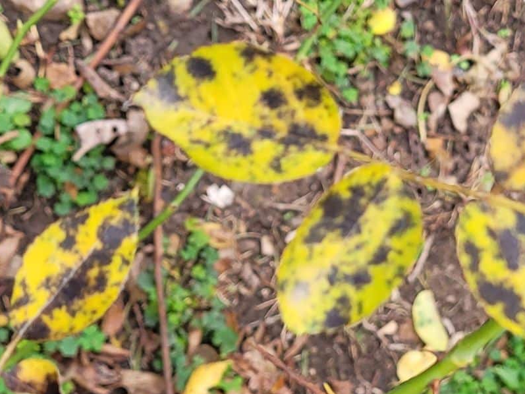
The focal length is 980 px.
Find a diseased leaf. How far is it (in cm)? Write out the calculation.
Position in the image: (244, 113)
Edges: (145, 86), (336, 138)
Apparent size = √((336 − 145)² + (138 − 86)²) = 198 px
Real size ≈ 4.8 cm
Distance = focal length × real size / apparent size = 980 × 4.8 / 198 = 23.8 cm
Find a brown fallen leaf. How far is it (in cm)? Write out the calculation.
Position in the image: (98, 134)
Edges: (72, 157), (126, 121)
Apparent size = √((126 − 72)² + (157 − 121)²) = 65 px
Real size ≈ 2.5 cm
Distance = focal length × real size / apparent size = 980 × 2.5 / 65 = 37.7 cm
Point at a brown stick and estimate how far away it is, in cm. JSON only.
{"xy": [159, 278], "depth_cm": 38.2}
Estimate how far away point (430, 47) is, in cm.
43.3
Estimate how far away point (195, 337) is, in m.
0.388
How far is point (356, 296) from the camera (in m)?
0.233
